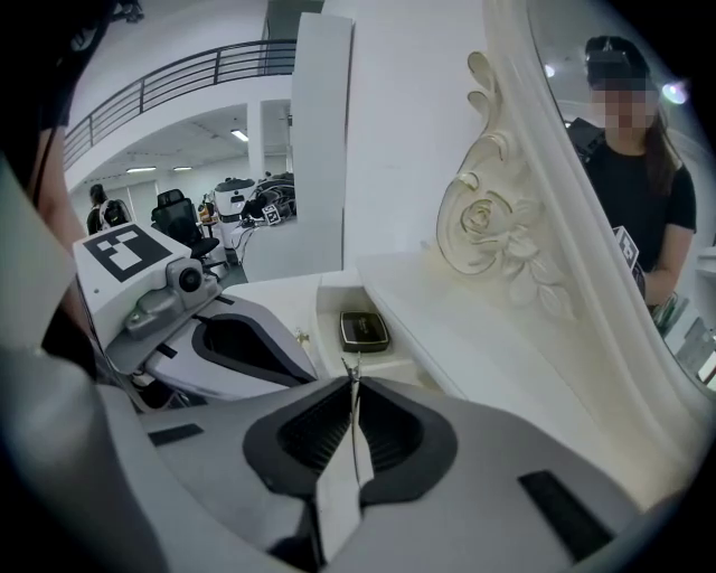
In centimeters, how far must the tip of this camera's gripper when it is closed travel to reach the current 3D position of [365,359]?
11.1

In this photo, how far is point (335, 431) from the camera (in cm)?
8.2

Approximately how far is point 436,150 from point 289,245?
79.9cm

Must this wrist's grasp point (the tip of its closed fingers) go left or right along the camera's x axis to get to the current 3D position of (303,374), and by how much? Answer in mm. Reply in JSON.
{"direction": "left", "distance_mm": 27}

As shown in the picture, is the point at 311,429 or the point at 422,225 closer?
the point at 311,429

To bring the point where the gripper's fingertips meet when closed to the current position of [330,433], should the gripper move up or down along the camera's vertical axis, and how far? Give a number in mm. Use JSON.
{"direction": "down", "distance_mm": 26}

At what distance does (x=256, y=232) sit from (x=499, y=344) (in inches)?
37.99

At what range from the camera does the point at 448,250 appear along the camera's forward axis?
9.10 inches

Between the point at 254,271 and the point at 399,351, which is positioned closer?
the point at 399,351

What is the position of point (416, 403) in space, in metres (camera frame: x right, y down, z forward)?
(0.027, 0.051, 0.067)

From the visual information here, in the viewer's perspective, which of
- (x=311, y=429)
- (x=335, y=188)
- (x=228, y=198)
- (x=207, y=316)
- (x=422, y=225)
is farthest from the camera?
(x=228, y=198)

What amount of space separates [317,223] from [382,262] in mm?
708

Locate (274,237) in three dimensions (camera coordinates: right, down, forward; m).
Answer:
(-0.432, -0.281, 0.805)

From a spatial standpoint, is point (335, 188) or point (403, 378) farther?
point (335, 188)

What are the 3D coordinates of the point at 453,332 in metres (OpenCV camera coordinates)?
(0.094, 0.040, 0.152)

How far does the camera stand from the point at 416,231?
1.150ft

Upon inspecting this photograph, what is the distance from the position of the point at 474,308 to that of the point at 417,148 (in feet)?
1.132

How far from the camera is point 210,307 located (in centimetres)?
10.8

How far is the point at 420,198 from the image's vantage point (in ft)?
1.051

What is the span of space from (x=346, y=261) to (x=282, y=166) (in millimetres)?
3787

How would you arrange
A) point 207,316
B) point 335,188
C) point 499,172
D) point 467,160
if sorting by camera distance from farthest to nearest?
1. point 335,188
2. point 467,160
3. point 499,172
4. point 207,316

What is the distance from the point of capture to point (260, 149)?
188.7 centimetres

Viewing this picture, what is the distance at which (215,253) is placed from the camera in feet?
6.711

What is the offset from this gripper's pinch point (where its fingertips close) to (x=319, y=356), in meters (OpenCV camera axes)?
(-0.029, 0.007, 0.043)

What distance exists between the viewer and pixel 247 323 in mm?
111

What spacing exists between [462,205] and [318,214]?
0.775m

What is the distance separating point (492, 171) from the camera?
0.459ft
